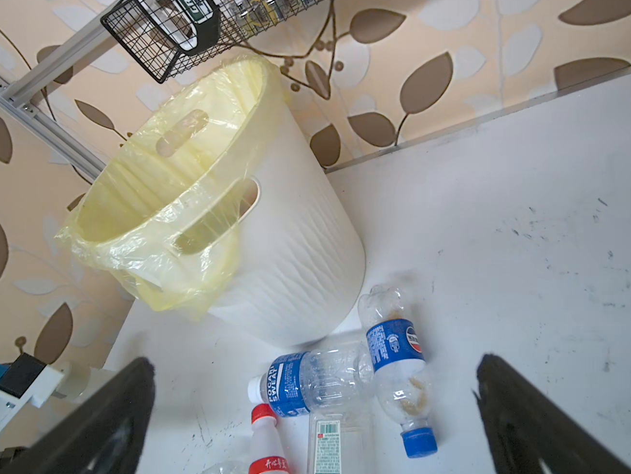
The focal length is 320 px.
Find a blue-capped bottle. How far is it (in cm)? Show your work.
Location: (400, 378)
Edges: (373, 376), (425, 365)
Apparent span = sqrt((425 - 373)**2 + (376 - 365)**2) = 53 px
True span ~ 5.5 cm
Distance = focal length * true span / apparent span = 320 * 5.5 / 53 = 33.2 cm
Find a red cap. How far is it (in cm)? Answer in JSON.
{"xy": [262, 410], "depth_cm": 41.0}
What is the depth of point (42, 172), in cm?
71.4
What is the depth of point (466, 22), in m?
0.477
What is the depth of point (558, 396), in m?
0.307
